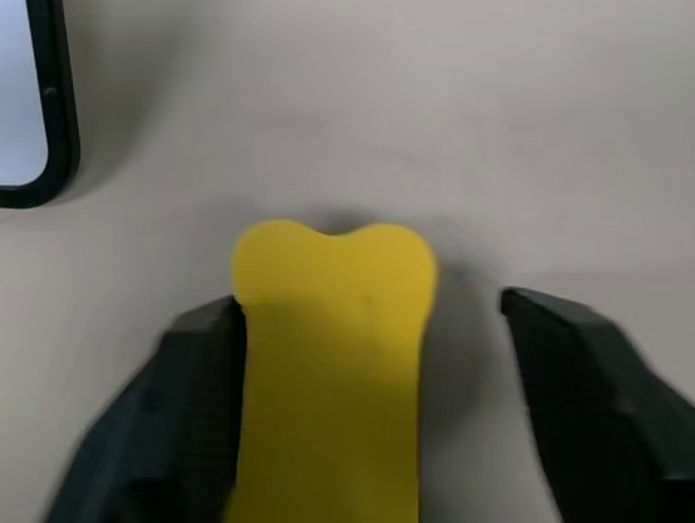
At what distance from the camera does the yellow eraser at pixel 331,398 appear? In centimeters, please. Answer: about 9.4 centimeters
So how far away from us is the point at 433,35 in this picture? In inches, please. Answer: about 4.6 inches
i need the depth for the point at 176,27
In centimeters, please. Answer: about 11.3 centimeters
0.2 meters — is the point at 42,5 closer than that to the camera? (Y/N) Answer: Y
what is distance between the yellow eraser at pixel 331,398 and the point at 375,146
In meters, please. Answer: about 0.053 meters
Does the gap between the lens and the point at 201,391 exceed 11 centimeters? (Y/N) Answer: N
